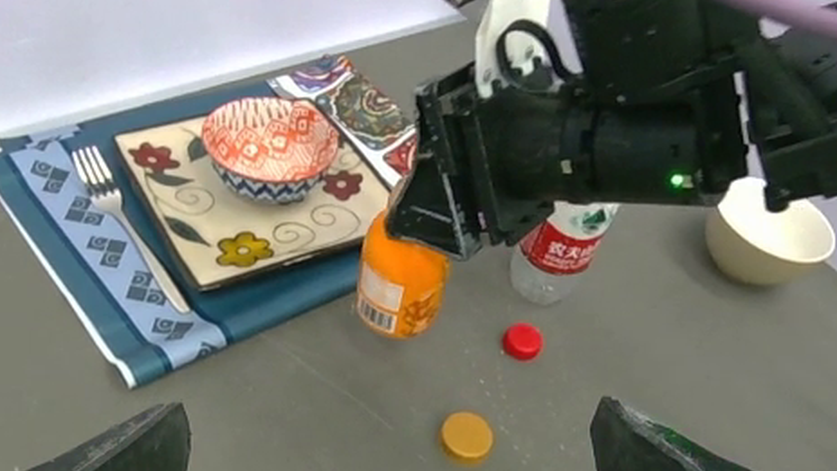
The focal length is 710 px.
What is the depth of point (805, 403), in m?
0.611
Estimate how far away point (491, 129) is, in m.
0.358
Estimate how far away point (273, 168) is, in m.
0.649
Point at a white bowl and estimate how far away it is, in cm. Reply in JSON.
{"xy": [760, 246], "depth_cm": 63.8}
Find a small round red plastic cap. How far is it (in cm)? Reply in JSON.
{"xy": [524, 340], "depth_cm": 58.9}
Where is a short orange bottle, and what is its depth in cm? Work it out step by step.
Location: (403, 277)
Endpoints: (359, 267), (443, 288)
Size in the image = √((443 − 359)² + (288 − 267)²) = 87 px
Real size ≈ 6.0 cm
Distance from the camera = focal length × real size / size in the image = 710 × 6.0 / 87 = 49.0 cm
